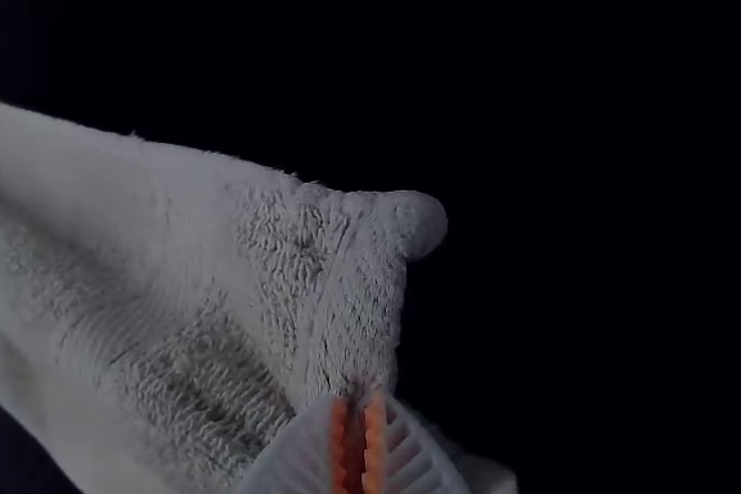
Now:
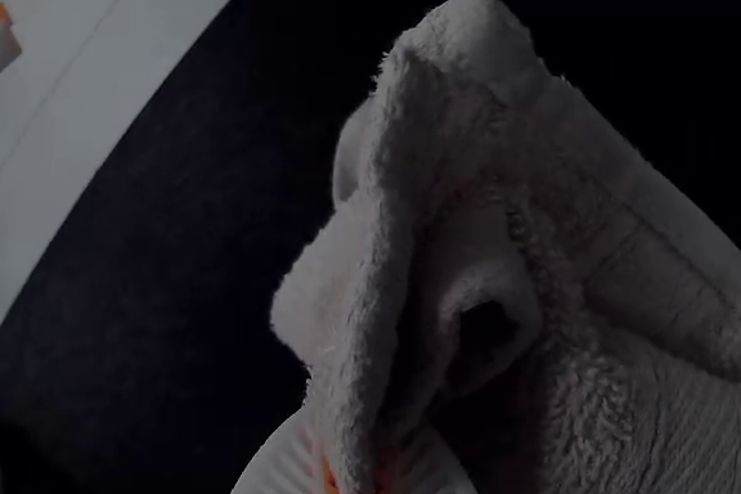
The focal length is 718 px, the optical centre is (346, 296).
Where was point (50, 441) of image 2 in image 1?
out of view
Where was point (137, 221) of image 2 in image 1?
out of view
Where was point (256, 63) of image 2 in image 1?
out of view
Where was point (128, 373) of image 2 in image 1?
out of view
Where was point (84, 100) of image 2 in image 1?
out of view
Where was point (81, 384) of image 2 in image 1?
out of view
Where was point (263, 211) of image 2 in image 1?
out of view
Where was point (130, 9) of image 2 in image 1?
out of view
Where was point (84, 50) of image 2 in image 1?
out of view
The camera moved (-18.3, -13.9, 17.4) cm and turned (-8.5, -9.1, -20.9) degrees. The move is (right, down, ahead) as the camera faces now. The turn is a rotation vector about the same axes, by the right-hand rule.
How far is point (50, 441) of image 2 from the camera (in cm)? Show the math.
Match in image 1: out of view, so can't triangulate
Depth by eye ≈ 34.6 cm
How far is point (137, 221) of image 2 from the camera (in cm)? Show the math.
Match in image 1: out of view, so can't triangulate
Depth by eye ≈ 35.7 cm
